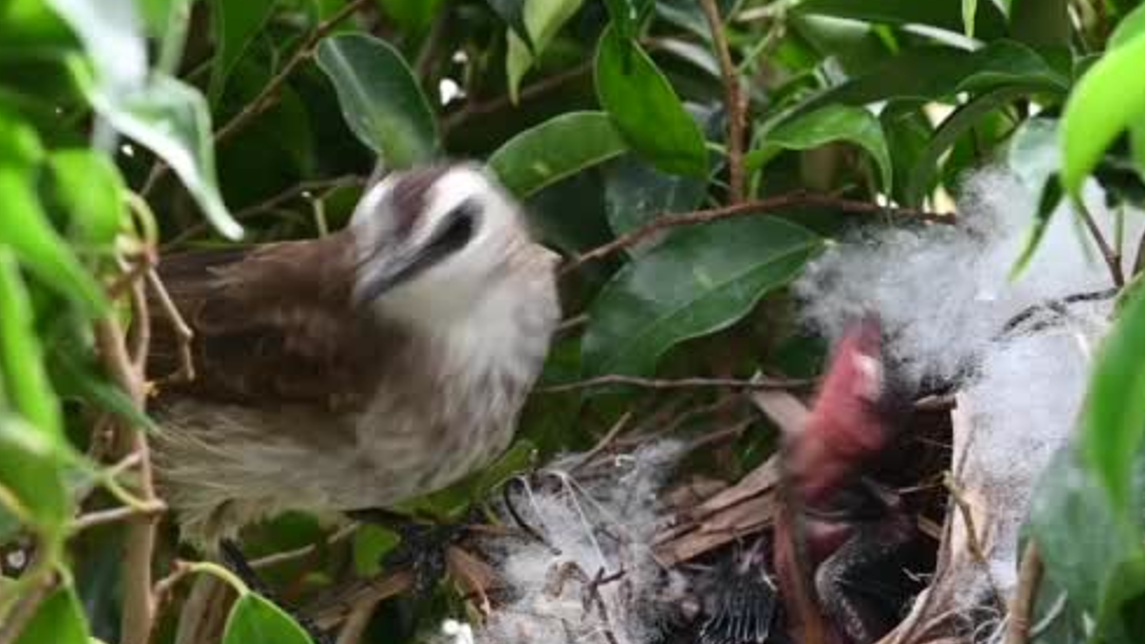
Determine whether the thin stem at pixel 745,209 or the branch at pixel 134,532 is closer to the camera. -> the branch
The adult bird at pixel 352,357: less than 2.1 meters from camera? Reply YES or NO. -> YES
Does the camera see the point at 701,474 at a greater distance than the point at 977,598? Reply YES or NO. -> YES
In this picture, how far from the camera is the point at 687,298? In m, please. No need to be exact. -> about 0.82 meters
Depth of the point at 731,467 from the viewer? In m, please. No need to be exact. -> about 0.90 meters
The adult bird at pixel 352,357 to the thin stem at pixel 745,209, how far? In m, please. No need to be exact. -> about 0.12 meters
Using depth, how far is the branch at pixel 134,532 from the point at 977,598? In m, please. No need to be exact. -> about 0.22 meters
